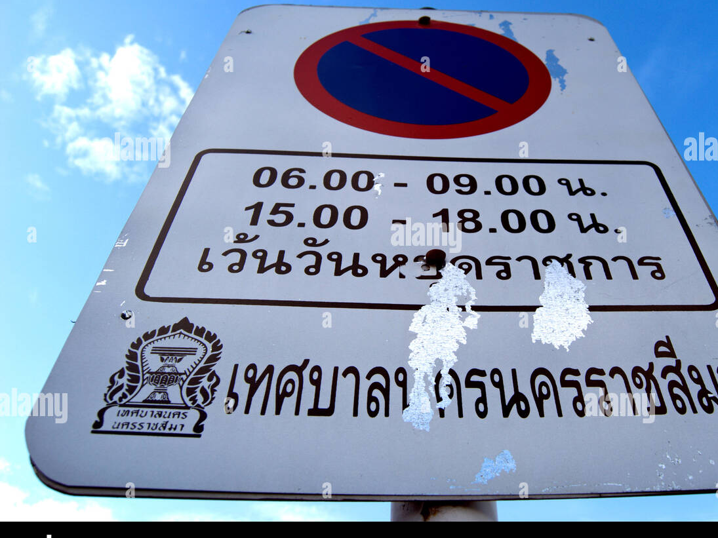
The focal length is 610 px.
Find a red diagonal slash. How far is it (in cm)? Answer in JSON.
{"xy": [431, 74], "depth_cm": 82.1}
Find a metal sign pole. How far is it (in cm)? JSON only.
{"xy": [444, 510], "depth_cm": 47.2}
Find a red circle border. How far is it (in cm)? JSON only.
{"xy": [414, 130], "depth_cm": 72.0}
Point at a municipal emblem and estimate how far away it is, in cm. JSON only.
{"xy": [164, 383], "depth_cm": 49.1}
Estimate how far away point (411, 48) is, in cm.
86.3
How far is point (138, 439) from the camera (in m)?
0.463
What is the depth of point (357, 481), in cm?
45.1
